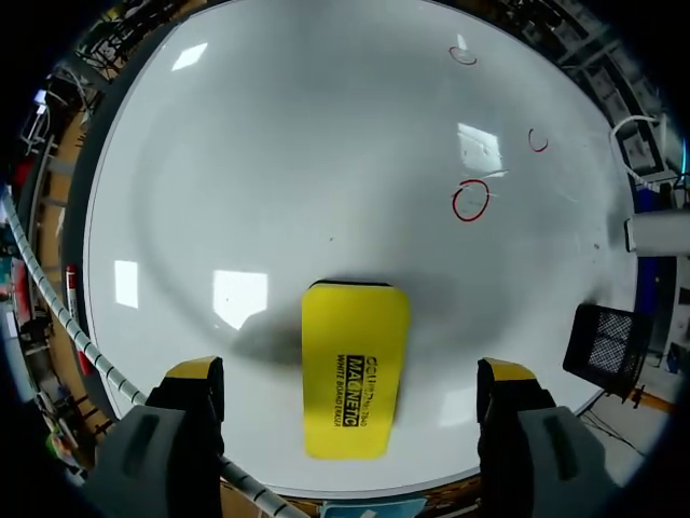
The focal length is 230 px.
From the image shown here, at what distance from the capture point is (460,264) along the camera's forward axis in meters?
0.130

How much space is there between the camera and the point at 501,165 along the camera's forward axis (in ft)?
0.431

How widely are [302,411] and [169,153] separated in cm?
20.8

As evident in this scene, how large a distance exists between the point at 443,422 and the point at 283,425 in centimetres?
11.8

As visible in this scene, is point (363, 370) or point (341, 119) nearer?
point (363, 370)

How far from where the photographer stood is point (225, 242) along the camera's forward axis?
0.120 meters

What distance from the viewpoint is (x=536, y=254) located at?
0.135 metres

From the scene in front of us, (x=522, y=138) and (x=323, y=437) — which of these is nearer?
(x=323, y=437)

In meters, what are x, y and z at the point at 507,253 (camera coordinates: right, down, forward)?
(0.110, -0.008, 0.132)

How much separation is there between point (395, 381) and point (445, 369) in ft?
0.169

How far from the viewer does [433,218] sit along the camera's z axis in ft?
0.420

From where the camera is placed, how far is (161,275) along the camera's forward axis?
0.382 ft

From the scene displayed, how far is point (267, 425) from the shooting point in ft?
0.403

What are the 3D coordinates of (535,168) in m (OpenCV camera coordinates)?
(0.159, -0.082, 0.134)

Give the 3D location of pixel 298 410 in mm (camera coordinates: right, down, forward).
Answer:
(-35, 96, 124)

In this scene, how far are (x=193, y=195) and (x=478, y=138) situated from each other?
0.203 meters

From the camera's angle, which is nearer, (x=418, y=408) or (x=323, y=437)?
(x=323, y=437)

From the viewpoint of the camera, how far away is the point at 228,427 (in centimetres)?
12.1

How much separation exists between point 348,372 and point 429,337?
58 mm

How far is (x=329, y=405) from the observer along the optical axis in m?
0.100

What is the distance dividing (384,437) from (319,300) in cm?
8.9
